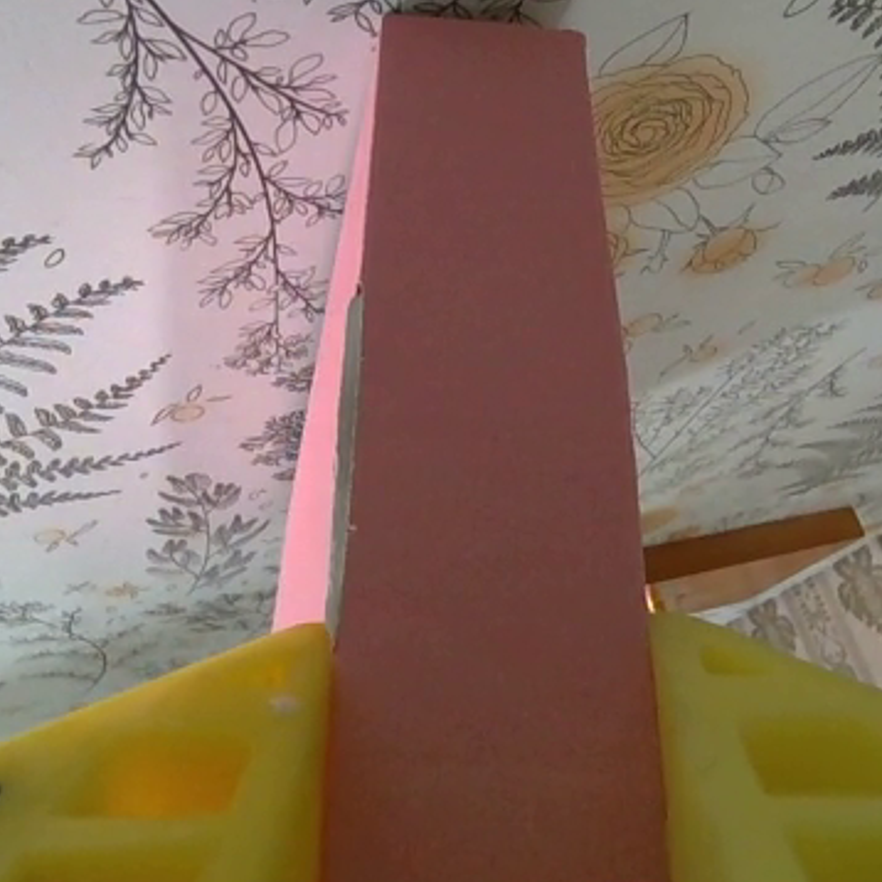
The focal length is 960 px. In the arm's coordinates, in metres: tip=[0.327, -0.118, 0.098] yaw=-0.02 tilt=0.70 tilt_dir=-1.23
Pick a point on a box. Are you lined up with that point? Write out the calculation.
Box: at (479, 457)
Spot straight below the gripper: (299, 44)
Error right in the image ≈ 0.004 m
Error up in the image ≈ 0.014 m, after correcting for the viewing angle (in raw pixels, the point is below the landing spot)
Image right, in the arm's axes = (cos(yaw), sin(yaw)) = (cos(-0.02), sin(-0.02)) = (1.000, -0.020)
Image up, in the arm's axes = (-sin(yaw), cos(yaw)) = (0.020, 1.000)
Move = error right * image right + error up * image up = 0.004 * (1.000, -0.020) + 0.014 * (0.020, 1.000) = (0.004, 0.014) m
Target = tip + move = (0.327, -0.118) + (0.004, 0.014) = (0.331, -0.104) m
Distance to move = sqrt(0.004^2 + 0.014^2) = 0.015 m
Lined up (within 0.02 m)? 0.015 < 0.02, so yes
